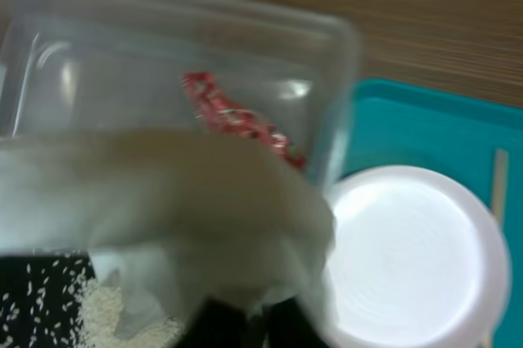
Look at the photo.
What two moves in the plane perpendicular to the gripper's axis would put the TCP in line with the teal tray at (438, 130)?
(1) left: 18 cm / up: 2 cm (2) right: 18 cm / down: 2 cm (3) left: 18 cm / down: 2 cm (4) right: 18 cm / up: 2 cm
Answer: (2) right: 18 cm / down: 2 cm
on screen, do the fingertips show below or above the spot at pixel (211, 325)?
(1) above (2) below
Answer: (1) above
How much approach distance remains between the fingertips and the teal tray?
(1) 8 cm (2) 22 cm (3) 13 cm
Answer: (2) 22 cm
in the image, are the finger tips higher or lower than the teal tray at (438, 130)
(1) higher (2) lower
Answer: (2) lower
